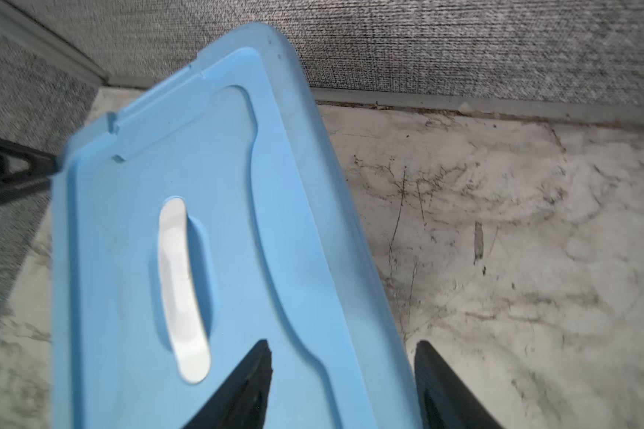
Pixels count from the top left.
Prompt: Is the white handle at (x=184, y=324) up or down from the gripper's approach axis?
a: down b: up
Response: a

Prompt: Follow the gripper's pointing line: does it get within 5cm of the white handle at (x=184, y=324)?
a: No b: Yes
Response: a

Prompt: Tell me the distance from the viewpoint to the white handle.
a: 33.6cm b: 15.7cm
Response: b

